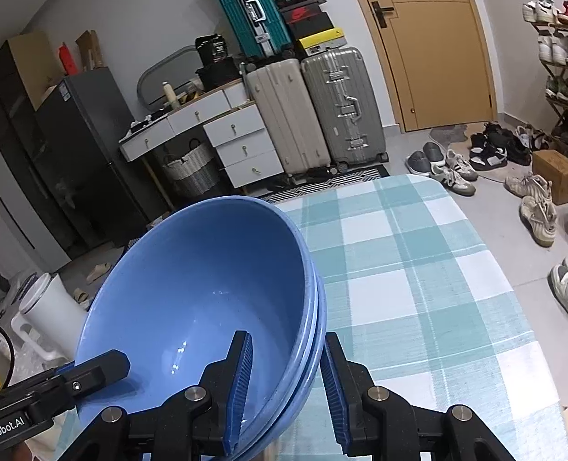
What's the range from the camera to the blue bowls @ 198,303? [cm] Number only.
19.0
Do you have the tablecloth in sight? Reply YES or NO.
YES.
